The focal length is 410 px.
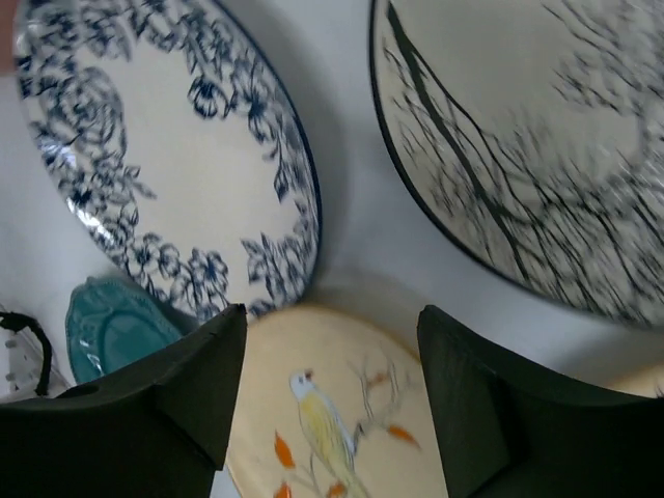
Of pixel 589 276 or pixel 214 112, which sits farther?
pixel 214 112

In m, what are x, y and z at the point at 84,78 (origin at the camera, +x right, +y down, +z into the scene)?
(-0.178, -0.123, 0.282)

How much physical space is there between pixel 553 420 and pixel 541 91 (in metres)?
0.146

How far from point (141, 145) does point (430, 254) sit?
20.8cm

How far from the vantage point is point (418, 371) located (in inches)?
8.27

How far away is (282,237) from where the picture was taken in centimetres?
24.3

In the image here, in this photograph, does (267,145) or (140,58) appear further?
(140,58)

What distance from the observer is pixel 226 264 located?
0.274 meters

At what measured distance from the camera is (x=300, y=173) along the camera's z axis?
0.223 meters

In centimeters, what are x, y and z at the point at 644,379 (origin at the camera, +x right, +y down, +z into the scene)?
(11.5, 4.7, 15.2)

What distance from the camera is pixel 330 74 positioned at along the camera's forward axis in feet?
0.685

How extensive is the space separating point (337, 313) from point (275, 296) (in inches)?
1.92

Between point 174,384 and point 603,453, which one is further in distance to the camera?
point 174,384

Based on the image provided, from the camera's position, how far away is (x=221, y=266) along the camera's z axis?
0.276 meters

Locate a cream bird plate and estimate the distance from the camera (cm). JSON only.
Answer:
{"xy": [342, 415], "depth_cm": 25.3}

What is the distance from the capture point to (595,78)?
0.152m

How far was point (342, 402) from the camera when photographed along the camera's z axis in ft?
0.821

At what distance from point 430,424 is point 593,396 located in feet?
0.540
